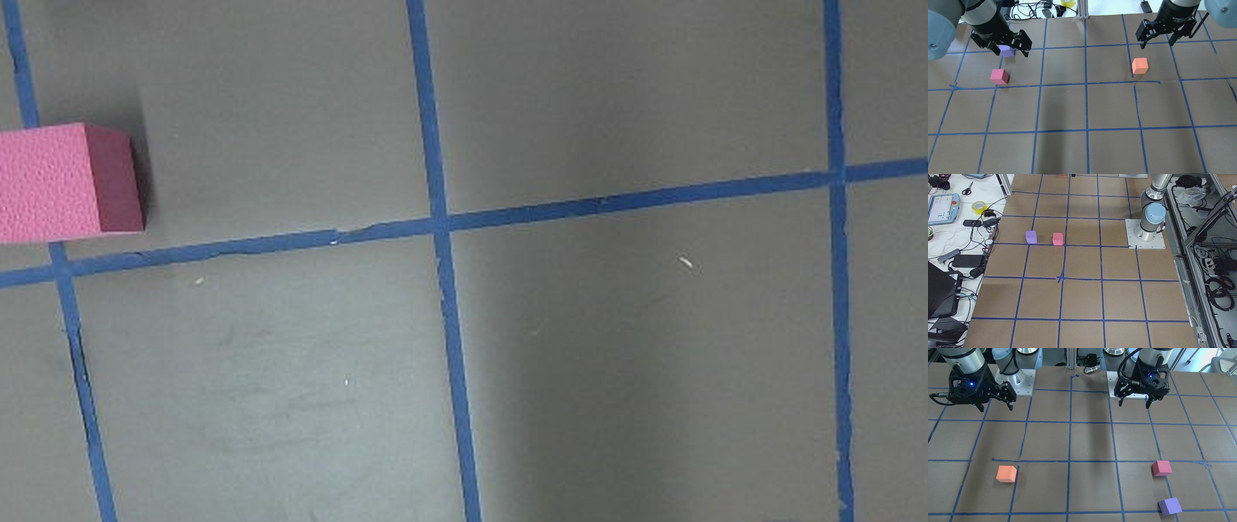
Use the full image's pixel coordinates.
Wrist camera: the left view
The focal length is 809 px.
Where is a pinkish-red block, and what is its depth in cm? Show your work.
Pixel: (59, 184)
Opposite edges: (54, 125), (68, 242)
Span in pixels = sqrt((68 - 54)^2 + (242 - 125)^2) = 118 px
True span: about 6.3 cm
Depth = focal length * true span / span in pixels = 809 * 6.3 / 118 = 43.2 cm
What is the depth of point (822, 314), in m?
0.50
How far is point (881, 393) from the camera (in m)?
0.51
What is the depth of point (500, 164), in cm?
49.0
